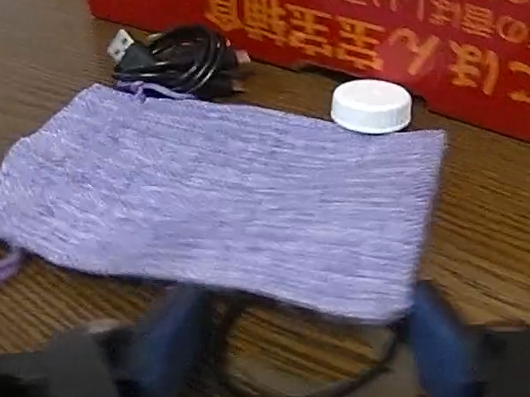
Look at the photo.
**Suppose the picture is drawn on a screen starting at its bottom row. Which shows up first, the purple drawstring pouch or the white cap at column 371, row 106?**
The purple drawstring pouch.

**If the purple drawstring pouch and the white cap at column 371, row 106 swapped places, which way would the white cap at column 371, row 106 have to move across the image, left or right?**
Left.

